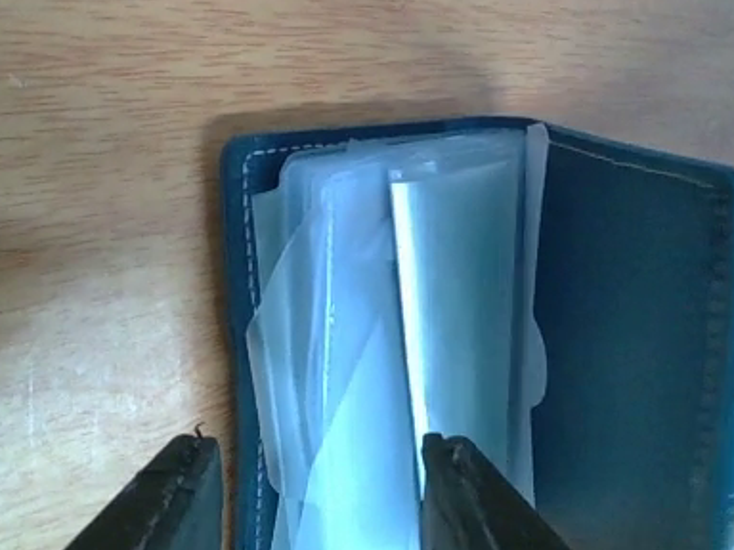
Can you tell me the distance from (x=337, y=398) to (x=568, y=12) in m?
0.119

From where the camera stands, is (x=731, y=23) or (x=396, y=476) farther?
(x=731, y=23)

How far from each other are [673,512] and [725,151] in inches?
6.88

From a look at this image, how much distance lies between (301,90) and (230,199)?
0.027 m

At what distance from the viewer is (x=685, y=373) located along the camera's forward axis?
0.405 ft

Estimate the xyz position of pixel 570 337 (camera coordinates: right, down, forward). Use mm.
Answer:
(39, 12, 149)

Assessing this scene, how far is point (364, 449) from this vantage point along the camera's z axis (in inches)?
5.65

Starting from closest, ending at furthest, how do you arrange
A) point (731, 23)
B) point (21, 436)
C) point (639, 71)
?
1. point (21, 436)
2. point (639, 71)
3. point (731, 23)

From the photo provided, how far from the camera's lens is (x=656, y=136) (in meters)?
0.232

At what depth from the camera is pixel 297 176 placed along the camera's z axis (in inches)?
4.96

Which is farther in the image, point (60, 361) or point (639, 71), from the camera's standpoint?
point (639, 71)

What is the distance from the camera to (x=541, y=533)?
71mm

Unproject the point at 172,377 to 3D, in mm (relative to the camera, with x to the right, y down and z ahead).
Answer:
(-35, 18, 135)

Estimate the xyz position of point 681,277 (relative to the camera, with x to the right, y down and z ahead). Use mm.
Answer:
(49, 0, 122)

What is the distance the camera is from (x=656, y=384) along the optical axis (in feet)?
0.425

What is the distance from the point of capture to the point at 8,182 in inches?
4.25

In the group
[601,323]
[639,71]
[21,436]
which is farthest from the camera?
[639,71]

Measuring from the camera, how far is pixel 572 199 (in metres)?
0.143

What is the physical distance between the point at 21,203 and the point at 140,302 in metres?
0.027

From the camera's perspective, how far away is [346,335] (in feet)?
0.440

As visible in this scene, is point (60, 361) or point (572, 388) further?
point (572, 388)

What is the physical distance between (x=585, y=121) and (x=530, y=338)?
7.6cm

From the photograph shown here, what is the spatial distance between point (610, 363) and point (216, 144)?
3.19 inches
